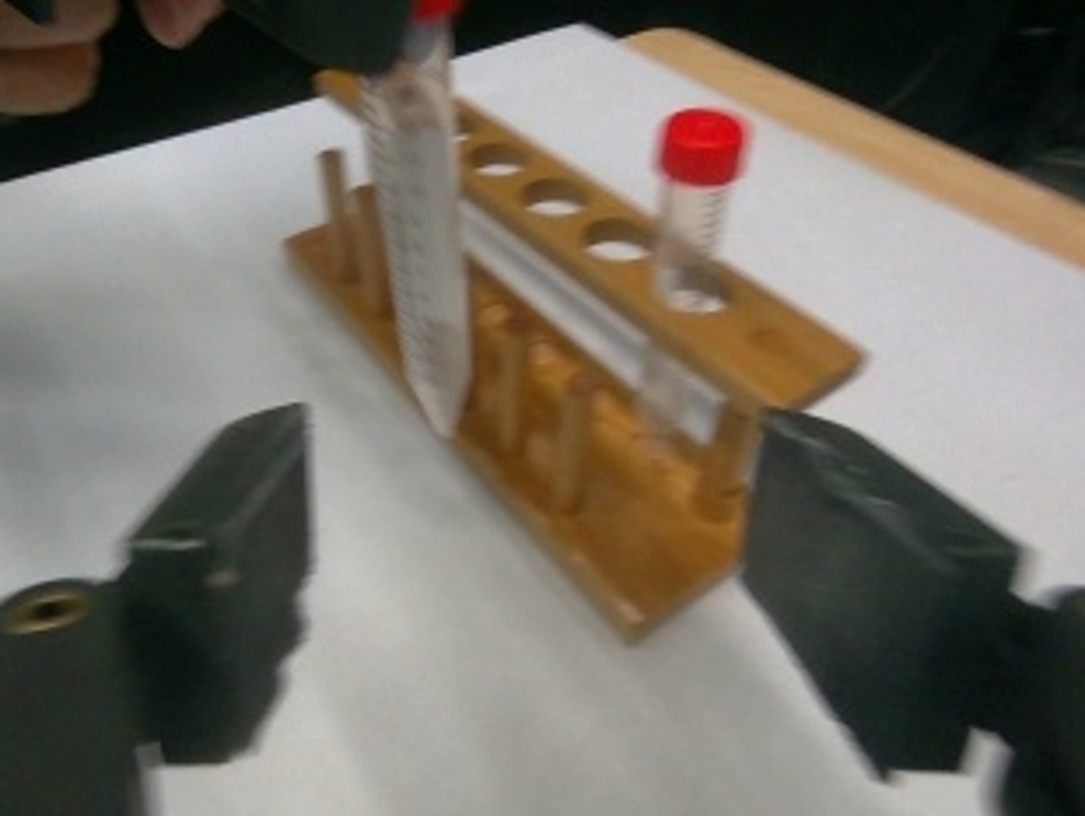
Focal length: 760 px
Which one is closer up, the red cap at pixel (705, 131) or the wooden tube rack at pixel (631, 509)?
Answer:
The red cap
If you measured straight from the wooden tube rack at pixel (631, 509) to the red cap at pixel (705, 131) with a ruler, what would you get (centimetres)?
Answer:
About 12.0 cm
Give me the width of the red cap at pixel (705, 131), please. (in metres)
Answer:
About 0.019 m
